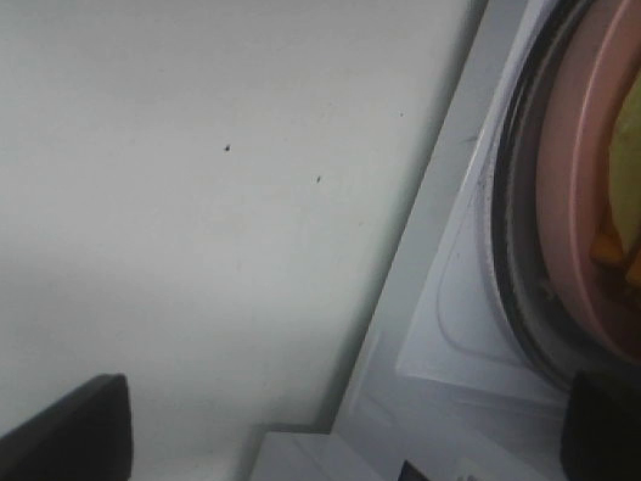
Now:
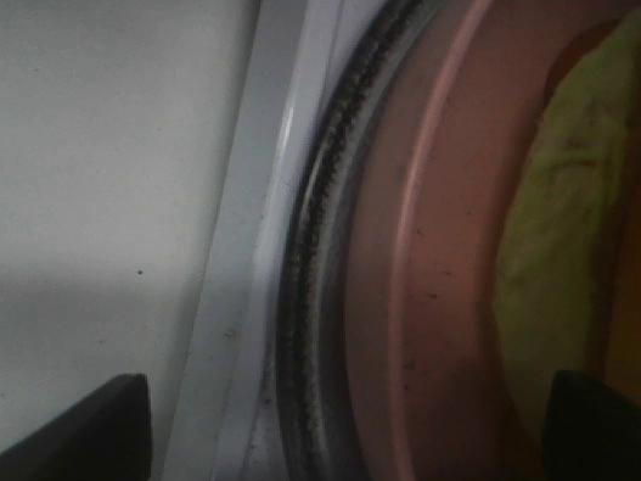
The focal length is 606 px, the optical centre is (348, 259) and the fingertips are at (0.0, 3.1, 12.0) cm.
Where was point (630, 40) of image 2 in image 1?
out of view
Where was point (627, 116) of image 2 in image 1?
out of view
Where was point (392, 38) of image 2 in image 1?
out of view
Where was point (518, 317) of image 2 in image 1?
[621, 157]
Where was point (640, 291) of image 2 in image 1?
out of view
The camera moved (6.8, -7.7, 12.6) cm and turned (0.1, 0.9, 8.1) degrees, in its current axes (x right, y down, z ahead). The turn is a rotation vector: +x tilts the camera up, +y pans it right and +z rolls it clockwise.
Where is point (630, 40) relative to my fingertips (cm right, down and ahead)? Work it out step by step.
Match in image 1: out of view, so can't triangulate
Depth: about 15.4 cm
Right of the camera = (x - centre x) * depth / focal length = (630 - 348) * 15.4 / 606 = 7.2 cm
Down from the camera = (y - centre y) * depth / focal length = (40 - 259) * 15.4 / 606 = -5.6 cm
Offset = (right, down, depth) - fingertips = (7.2, -5.6, 15.4) - (0.0, 3.1, 12.0) = (7.2, -8.7, 3.4) cm
Between the fingers? no
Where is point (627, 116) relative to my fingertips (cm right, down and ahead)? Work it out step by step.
Match in image 1: out of view, so can't triangulate
Depth: about 15.3 cm
Right of the camera = (x - centre x) * depth / focal length = (627 - 348) * 15.3 / 606 = 7.0 cm
Down from the camera = (y - centre y) * depth / focal length = (116 - 259) * 15.3 / 606 = -3.6 cm
Offset = (right, down, depth) - fingertips = (7.0, -3.6, 15.3) - (0.0, 3.1, 12.0) = (7.0, -6.7, 3.3) cm
Between the fingers? no
